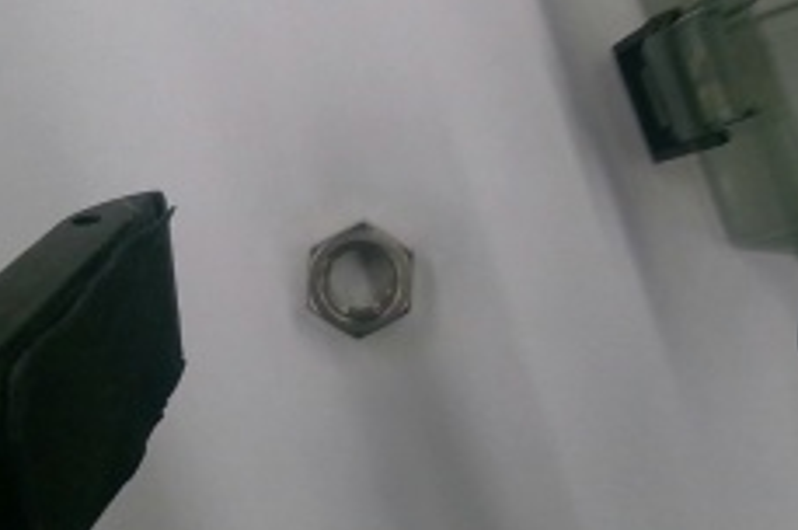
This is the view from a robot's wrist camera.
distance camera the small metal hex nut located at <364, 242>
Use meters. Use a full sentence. Relative to the camera, the small metal hex nut located at <364, 242> sits at a depth of 0.151 meters.
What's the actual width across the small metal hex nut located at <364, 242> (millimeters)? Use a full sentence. The width of the small metal hex nut located at <364, 242> is 21 millimeters.
